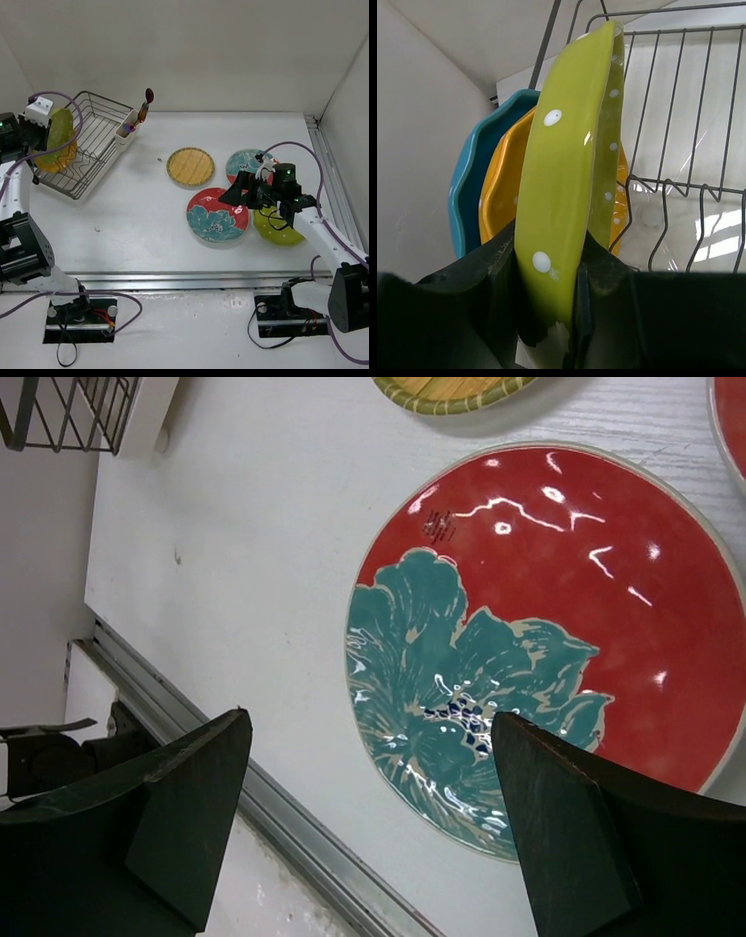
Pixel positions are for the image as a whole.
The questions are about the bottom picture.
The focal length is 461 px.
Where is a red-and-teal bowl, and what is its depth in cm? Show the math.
Position in the image: (549, 635)
Opposite edges: (354, 709), (732, 569)
Size in pixels = sqrt((732 - 354)^2 + (709 - 569)^2) = 403 px
True size ≈ 20.9 cm
Distance = focal length * true size / size in pixels = 461 * 20.9 / 403 = 23.9 cm
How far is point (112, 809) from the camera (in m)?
0.073
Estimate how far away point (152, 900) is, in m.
0.085
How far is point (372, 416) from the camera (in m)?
0.319
